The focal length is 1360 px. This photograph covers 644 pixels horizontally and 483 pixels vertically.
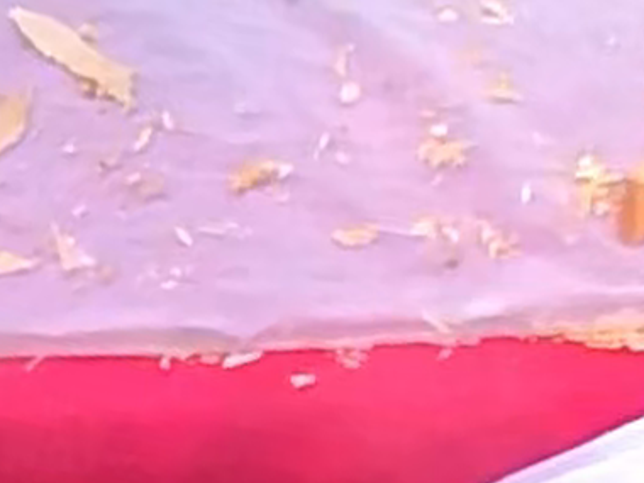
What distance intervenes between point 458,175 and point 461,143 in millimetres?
29

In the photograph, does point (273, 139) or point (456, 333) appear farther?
point (273, 139)

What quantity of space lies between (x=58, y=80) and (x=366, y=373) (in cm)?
30.1

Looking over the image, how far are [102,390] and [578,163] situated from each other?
286mm

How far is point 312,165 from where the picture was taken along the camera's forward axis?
2.382 ft

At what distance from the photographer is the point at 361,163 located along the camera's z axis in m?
0.74

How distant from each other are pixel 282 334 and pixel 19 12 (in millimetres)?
335

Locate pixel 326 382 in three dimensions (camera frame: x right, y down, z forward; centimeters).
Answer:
(0.2, 6.2, 59.9)

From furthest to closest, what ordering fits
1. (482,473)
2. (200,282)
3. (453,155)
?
(453,155), (200,282), (482,473)

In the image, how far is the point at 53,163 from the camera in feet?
2.41

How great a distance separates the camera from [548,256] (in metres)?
0.66

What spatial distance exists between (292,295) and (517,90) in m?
0.24

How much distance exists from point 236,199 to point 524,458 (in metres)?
0.22

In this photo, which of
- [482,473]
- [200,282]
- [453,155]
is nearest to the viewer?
[482,473]

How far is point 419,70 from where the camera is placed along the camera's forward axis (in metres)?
0.81

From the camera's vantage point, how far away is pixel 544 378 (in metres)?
0.60

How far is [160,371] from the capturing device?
60.2cm

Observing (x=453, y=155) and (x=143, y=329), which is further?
(x=453, y=155)

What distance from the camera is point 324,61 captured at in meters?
0.81

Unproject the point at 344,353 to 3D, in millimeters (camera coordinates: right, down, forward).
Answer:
(10, 50, 612)

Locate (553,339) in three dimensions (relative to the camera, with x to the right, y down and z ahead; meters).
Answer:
(0.103, 0.044, 0.623)

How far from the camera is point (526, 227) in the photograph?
0.68m
